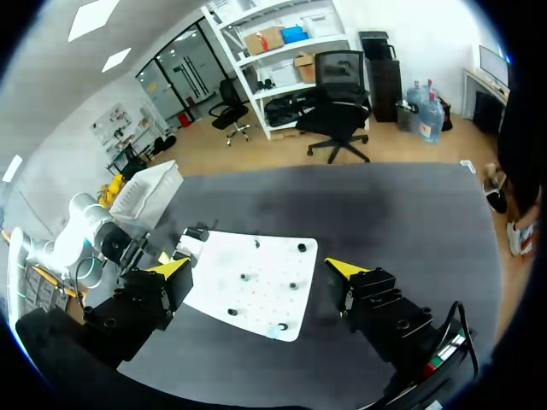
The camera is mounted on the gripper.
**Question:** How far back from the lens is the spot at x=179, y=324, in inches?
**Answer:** 9.7 in

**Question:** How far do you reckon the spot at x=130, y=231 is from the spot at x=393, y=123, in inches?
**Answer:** 91.9 in

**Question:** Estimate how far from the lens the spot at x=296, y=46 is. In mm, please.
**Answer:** 1134 mm

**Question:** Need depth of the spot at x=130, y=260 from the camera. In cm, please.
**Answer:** 27.3 cm

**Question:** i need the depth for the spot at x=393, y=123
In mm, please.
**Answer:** 1473 mm

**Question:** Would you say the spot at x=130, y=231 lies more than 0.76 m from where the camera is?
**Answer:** no

